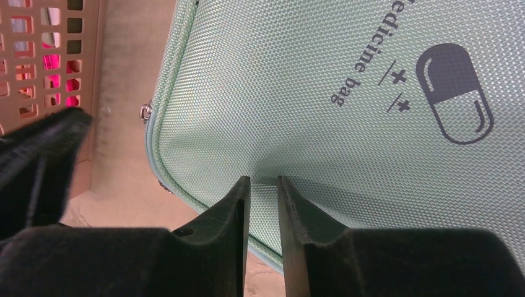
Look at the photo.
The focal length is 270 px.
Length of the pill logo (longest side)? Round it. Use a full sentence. In real life, the pill logo is about 0.04 metres long.
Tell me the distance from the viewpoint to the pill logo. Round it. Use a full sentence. As far as I can tell, the pill logo is 0.10 metres from the camera.
